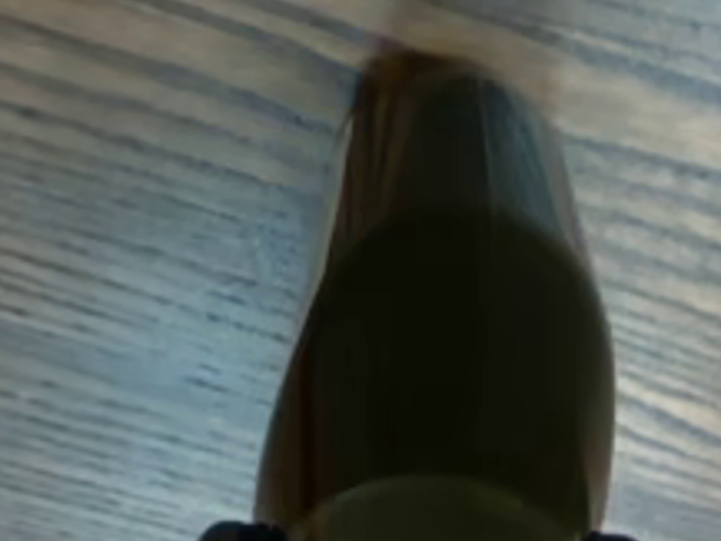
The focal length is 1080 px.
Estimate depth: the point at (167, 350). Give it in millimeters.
179 millimeters
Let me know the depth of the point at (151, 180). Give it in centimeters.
16.5 centimeters
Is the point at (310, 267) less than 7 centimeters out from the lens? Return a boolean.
false
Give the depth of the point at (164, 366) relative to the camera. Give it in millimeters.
181 millimeters
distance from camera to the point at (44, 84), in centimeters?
15.9 centimeters
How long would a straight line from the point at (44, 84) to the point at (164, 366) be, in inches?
2.0 inches
